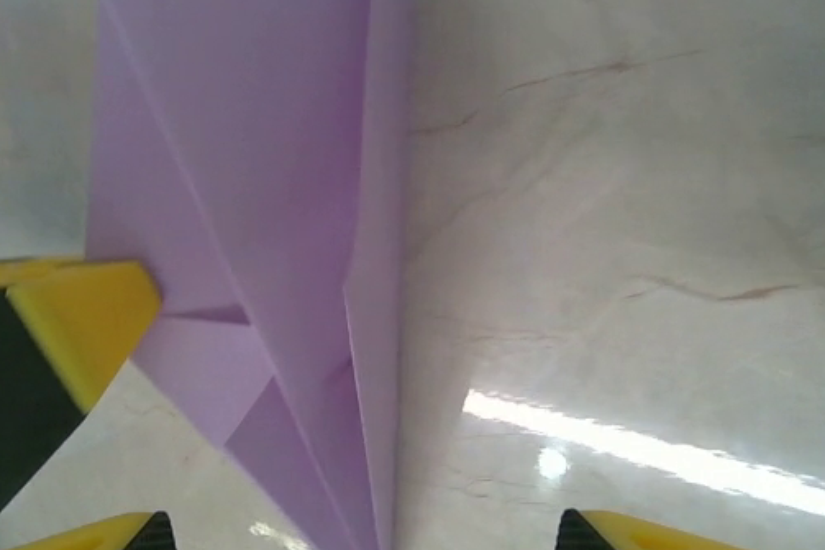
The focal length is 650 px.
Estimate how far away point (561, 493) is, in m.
0.17
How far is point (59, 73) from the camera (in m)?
0.24
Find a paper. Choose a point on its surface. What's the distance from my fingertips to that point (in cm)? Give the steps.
Where the fingertips would meet: at (365, 544), depth ≈ 9.3 cm
Paper: at (255, 59), depth ≈ 16.7 cm
Ahead = object depth - fingertip depth = 16.7 - 9.3 = 7.4 cm
Right of the fingertips ≈ -2.7 cm
Down from the fingertips ≈ -9.8 cm
Straight-line distance = √(ahead² + right² + down²) = √(7.4² + (-2.7)² + (-9.8)²) = 12.6 cm
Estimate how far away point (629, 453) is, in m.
0.15
